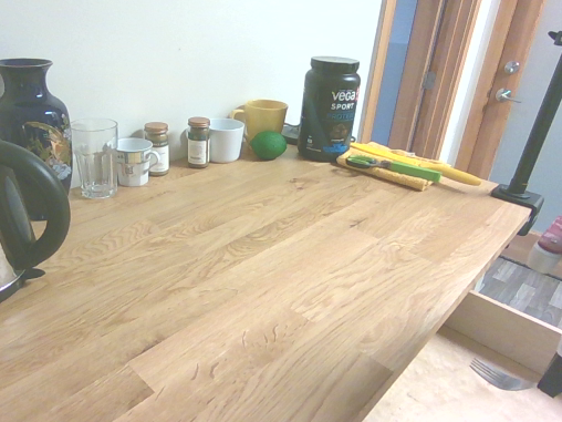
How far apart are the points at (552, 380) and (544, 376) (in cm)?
0.7
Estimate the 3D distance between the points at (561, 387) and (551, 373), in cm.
1.6
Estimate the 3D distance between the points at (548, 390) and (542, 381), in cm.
1.1
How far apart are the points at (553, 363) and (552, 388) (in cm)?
3.3
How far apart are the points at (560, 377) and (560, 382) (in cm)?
0.7
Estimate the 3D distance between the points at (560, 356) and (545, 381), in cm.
12.1
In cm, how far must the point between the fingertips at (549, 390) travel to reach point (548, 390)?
0.9
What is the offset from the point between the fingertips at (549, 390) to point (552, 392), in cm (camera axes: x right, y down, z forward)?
-0.3, -0.2, -0.9
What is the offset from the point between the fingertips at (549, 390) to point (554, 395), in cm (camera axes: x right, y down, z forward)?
-0.1, 0.2, -0.9
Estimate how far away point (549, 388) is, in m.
0.468
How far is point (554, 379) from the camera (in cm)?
46.0
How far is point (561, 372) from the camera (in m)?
0.452
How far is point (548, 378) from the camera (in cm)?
46.5
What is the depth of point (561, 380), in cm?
45.5
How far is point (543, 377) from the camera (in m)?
0.468
